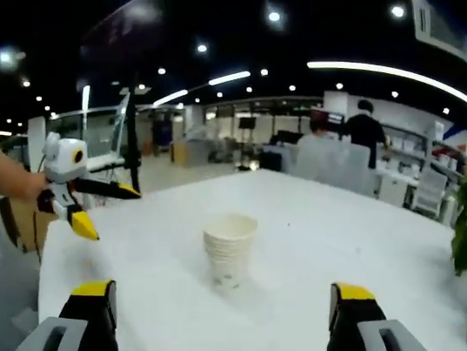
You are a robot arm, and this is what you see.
the paper cup - width = 6.3 centimeters
range to the paper cup = 23.4 centimeters
